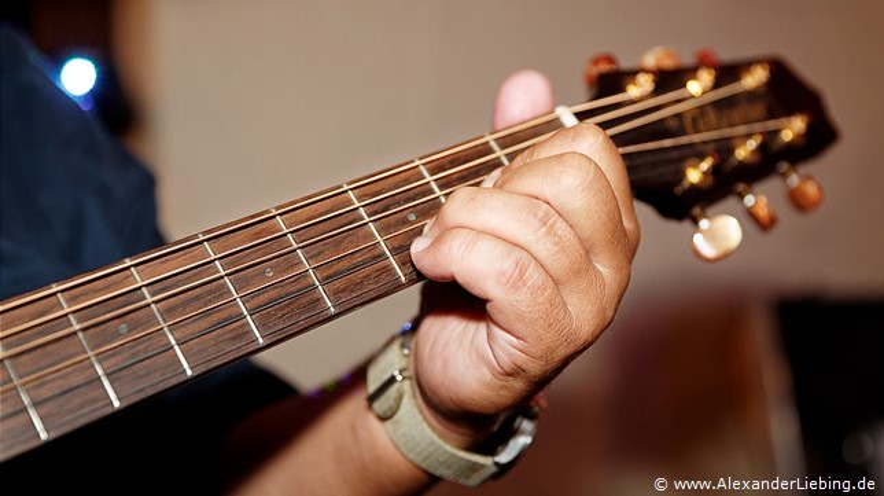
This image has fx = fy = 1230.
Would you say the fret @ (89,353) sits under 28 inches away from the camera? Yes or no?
yes
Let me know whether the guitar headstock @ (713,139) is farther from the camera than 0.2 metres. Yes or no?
yes
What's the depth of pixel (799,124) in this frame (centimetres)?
approx. 58.4 centimetres
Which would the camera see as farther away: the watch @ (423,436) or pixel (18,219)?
pixel (18,219)
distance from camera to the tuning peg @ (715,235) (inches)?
approx. 21.1 inches
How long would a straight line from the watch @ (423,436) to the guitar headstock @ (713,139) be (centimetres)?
approx. 18.8 centimetres
